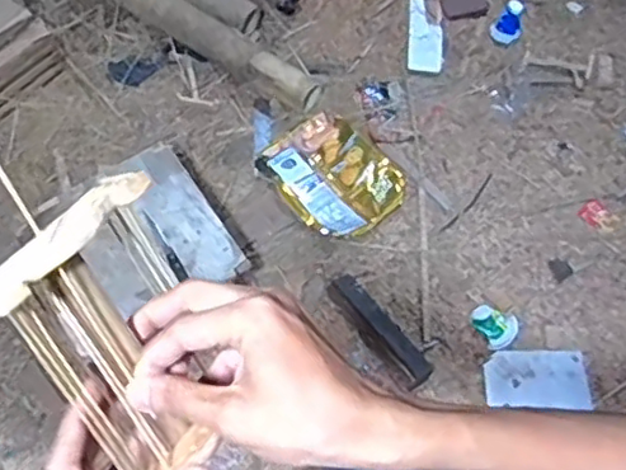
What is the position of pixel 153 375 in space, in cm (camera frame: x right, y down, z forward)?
(-7.8, 6.8, 37.0)

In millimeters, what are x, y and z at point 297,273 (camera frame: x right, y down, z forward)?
(-28, 72, 1403)

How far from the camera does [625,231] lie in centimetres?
145.0

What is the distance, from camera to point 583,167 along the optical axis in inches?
60.04

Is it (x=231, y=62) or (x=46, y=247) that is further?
(x=231, y=62)

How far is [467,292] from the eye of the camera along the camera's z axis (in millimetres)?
1388

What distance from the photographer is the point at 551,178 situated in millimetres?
1517

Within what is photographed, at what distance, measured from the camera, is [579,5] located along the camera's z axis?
1.727m

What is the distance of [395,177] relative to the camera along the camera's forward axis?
149.5cm

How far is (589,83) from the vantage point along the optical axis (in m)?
1.619

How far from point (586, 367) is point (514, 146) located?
48.4 centimetres

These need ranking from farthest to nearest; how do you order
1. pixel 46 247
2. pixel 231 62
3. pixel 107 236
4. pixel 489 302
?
pixel 231 62, pixel 489 302, pixel 107 236, pixel 46 247

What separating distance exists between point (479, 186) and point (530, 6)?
0.476m

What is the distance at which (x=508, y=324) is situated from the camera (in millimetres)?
1350

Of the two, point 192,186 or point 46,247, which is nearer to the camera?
point 46,247

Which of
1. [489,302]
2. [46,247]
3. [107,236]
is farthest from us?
[489,302]

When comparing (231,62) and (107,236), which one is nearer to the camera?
(107,236)

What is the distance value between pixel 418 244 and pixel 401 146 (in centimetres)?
22.3

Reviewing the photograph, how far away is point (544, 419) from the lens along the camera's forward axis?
0.375 metres

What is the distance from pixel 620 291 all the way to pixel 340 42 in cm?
77.7

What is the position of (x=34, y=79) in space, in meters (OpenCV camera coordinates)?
(-0.562, -0.314, 1.531)

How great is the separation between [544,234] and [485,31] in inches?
19.71

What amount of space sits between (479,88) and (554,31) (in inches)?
9.66
